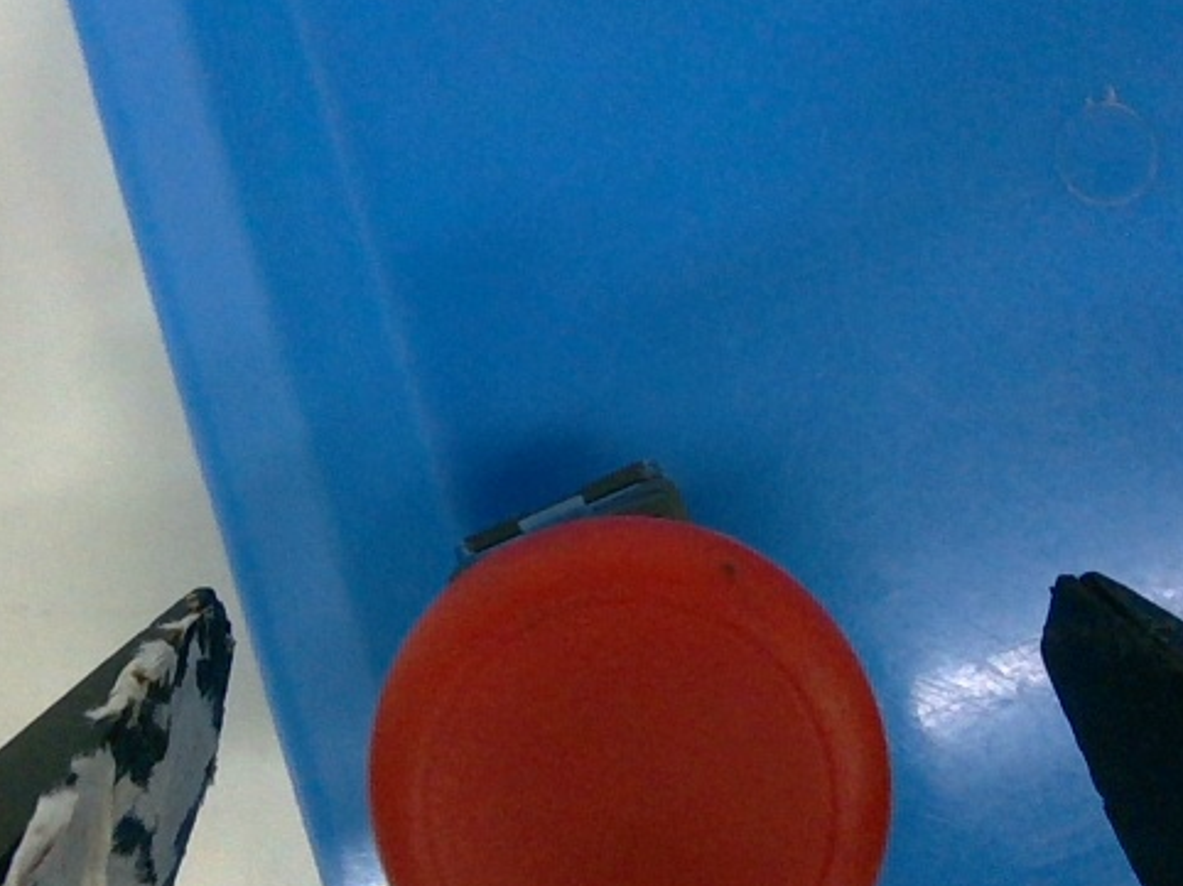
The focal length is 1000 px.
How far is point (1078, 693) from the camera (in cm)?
9.7
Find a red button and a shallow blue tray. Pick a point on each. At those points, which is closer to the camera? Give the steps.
Red button: pixel (629, 744), depth ≈ 7.7 cm
Shallow blue tray: pixel (732, 82), depth ≈ 15.7 cm
Comparison: 7.7 < 15.7
Closer to the camera: red button
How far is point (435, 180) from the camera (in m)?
0.15
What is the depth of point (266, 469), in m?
0.14
